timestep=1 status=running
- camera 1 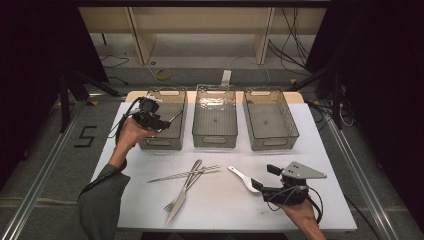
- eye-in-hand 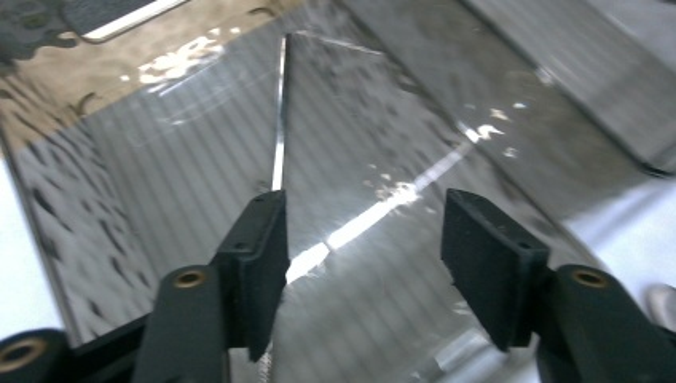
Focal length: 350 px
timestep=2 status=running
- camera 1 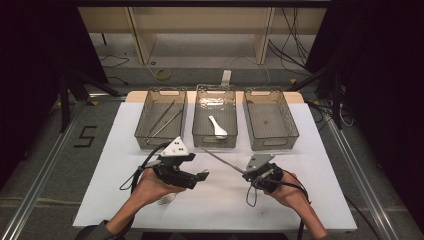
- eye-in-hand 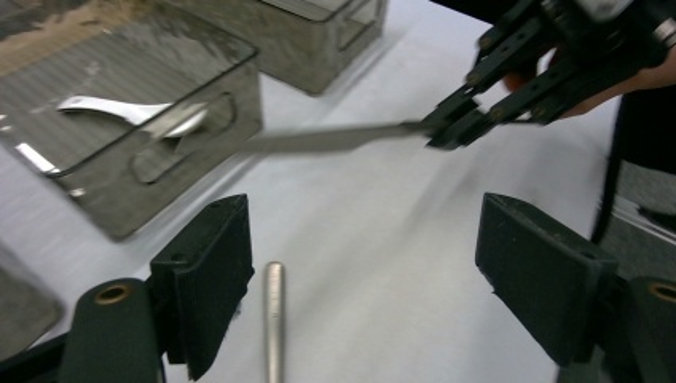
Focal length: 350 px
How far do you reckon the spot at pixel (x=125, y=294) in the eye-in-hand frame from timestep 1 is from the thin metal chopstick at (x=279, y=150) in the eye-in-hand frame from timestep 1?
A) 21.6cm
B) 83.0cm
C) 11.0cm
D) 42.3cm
C)
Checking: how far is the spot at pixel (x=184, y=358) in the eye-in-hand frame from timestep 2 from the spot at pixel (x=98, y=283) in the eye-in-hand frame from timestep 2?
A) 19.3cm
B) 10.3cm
A)
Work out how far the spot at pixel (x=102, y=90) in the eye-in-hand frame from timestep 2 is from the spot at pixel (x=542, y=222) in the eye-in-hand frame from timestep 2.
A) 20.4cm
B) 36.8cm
B)
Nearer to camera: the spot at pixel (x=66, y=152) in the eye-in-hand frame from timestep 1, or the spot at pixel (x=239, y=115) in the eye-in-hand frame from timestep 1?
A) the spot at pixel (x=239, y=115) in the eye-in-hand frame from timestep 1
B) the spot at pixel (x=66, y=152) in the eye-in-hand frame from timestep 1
B)
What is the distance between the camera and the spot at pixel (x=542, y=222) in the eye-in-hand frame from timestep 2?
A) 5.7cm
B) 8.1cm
B)
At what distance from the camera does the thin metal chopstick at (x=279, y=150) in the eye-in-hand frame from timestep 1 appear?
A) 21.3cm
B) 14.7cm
A)
